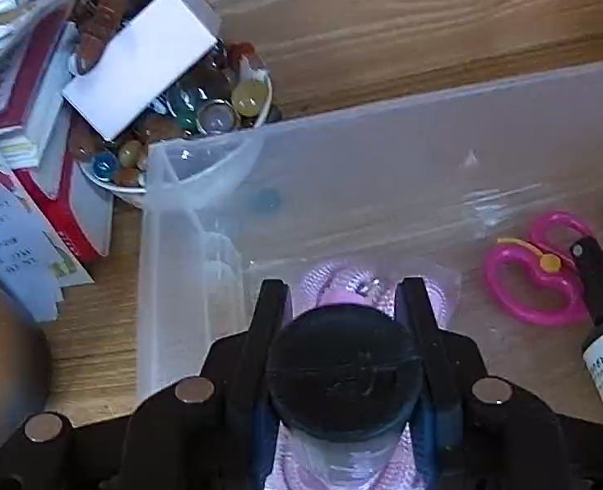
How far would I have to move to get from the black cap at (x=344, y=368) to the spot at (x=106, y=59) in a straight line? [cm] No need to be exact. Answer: approximately 18 cm
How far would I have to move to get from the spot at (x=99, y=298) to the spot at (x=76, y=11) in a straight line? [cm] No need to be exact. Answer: approximately 15 cm
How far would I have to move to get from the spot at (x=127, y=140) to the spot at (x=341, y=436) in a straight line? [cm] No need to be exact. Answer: approximately 20 cm
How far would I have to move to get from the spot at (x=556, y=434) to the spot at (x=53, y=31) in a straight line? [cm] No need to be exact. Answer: approximately 25 cm
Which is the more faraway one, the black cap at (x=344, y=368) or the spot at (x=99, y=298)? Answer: the spot at (x=99, y=298)
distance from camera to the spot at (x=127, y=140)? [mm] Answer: approximately 232 mm
